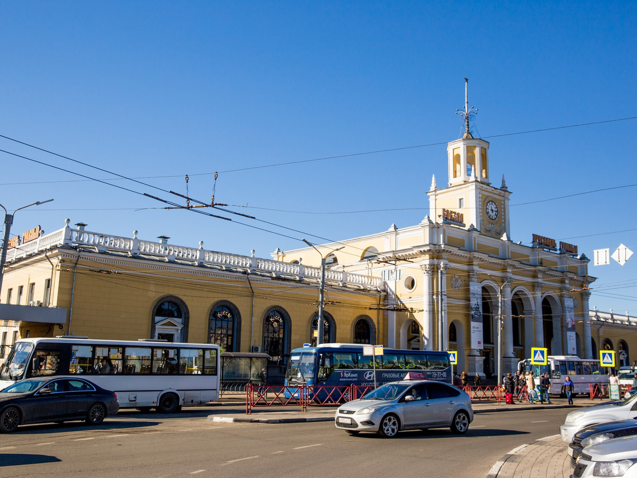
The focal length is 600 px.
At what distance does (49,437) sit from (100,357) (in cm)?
737

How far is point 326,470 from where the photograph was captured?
9.76 metres

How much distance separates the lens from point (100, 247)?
2997 cm

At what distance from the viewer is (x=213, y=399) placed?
23.0 meters

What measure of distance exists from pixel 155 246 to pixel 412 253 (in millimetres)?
19743

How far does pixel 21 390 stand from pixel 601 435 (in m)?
13.4

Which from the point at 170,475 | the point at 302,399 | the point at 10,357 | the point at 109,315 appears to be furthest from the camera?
the point at 109,315

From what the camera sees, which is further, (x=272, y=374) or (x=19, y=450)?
(x=272, y=374)

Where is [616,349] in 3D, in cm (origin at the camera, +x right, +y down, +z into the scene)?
(3267, 1212, 6512)

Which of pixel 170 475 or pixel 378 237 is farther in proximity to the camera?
pixel 378 237

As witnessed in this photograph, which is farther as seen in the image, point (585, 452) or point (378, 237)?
point (378, 237)

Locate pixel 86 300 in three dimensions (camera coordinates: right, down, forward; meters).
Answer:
(-11.27, 2.98, 29.13)

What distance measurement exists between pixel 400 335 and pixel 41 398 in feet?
107

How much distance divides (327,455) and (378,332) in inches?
1301

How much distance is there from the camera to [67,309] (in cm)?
2832

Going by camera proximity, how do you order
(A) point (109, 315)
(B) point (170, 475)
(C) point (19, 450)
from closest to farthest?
(B) point (170, 475)
(C) point (19, 450)
(A) point (109, 315)

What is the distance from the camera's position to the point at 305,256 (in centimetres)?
5517

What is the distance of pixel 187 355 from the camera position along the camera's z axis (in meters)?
22.4

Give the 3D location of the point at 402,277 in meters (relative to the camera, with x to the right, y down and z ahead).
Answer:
(6.39, 2.91, 45.35)

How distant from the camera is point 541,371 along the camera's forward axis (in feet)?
132

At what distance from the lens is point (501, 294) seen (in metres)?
47.1

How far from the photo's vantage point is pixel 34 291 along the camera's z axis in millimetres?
30942

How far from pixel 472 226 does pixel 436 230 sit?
436 centimetres
